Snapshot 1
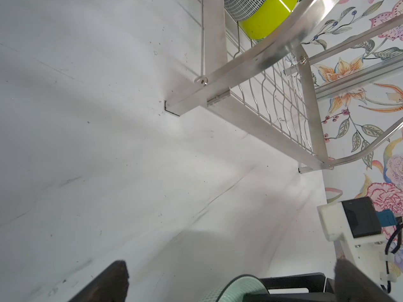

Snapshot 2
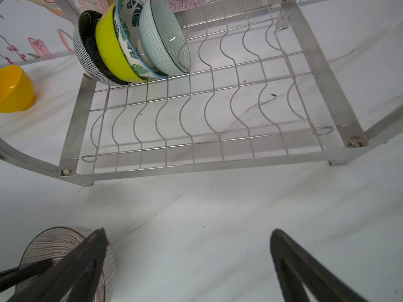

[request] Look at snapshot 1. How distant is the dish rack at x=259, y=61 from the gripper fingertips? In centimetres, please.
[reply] Distance is 14.1 cm.
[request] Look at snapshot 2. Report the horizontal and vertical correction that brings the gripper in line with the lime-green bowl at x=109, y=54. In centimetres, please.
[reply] 10.8 cm left and 8.4 cm up, roughly.
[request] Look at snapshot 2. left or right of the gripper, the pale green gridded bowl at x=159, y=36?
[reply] Going by the photo, left.
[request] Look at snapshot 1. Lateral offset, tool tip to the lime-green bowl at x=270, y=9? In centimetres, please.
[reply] 5.7 cm right.
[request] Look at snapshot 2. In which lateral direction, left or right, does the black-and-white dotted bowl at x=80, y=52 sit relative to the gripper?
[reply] It's left for the black-and-white dotted bowl at x=80, y=52.
